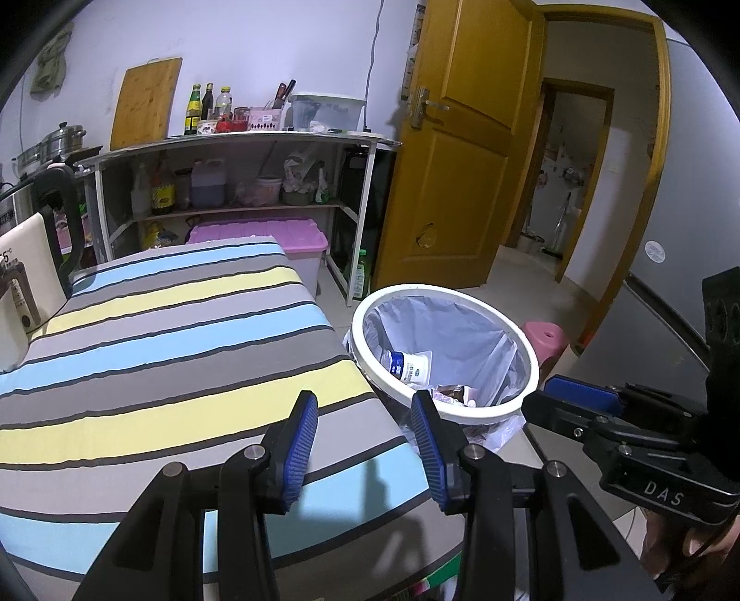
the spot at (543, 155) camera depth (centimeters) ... 213.1
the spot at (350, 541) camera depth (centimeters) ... 14.5
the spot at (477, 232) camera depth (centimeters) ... 141.0
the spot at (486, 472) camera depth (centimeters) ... 6.6
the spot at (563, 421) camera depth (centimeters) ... 11.2
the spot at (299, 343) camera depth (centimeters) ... 29.2
